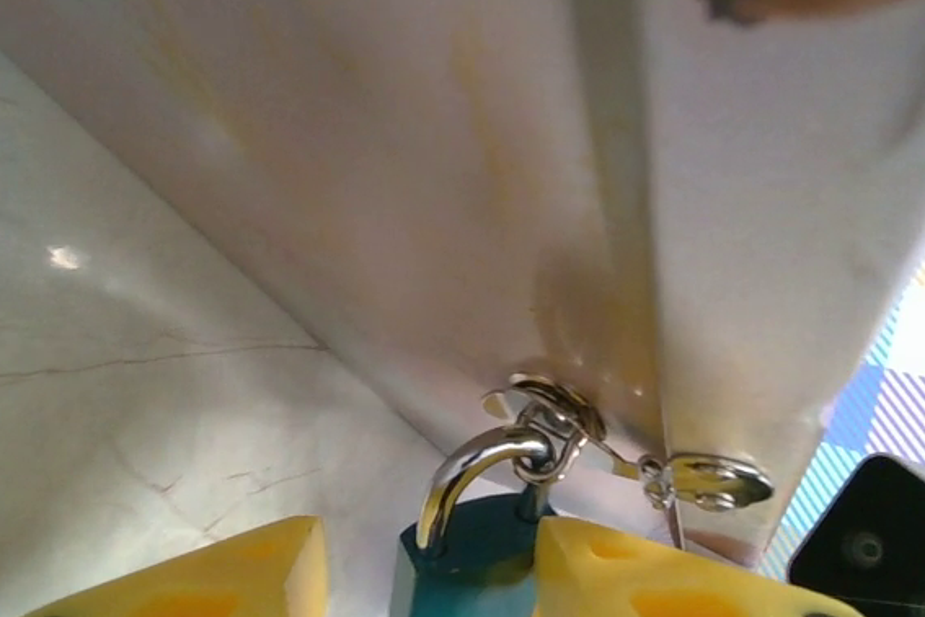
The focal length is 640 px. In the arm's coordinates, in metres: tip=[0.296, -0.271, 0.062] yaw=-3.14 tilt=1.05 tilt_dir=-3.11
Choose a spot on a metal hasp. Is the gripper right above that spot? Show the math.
Metal hasp: at (716, 483)
Going straight down, the gripper lands at: (431, 549)
Gap right in the picture ~ 0.034 m
Gap up in the picture ~ 0.001 m
Picture right, in the arm's axes = (cos(yaw), sin(yaw)) = (cos(-3.14), sin(-3.14)) = (-1.000, -0.002)
Picture up, in the arm's axes = (-sin(yaw), cos(yaw)) = (0.002, -1.000)
Move = gap right * picture right + gap up * picture up = 0.034 * (-1.000, -0.002) + 0.001 * (0.002, -1.000) = (-0.034, -0.001) m
New position = tip + move = (0.296, -0.271) + (-0.034, -0.001) = (0.262, -0.272) m
Distance to move = sqrt((-0.034)**2 + (-0.001)**2) = 0.034 m
Lined up (within 0.02 m)? 0.034 >= 0.02, so no
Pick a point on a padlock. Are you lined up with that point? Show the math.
Padlock: at (462, 590)
Going straight down, the gripper lands at: (431, 549)
Gap right in the picture ~ 0.002 m
Gap up in the picture ~ -0.007 m
Picture right, in the arm's axes = (cos(yaw), sin(yaw)) = (cos(-3.14), sin(-3.14)) = (-1.000, -0.002)
Picture up, in the arm's axes = (-sin(yaw), cos(yaw)) = (0.002, -1.000)
Move = gap right * picture right + gap up * picture up = 0.002 * (-1.000, -0.002) + (-0.007) * (0.002, -1.000) = (-0.002, 0.007) m
New position = tip + move = (0.296, -0.271) + (-0.002, 0.007) = (0.294, -0.264) m
Distance to move = sqrt((-0.002)**2 + 0.007**2) = 0.007 m
Lined up (within 0.02 m)? 0.007 < 0.02, so yes
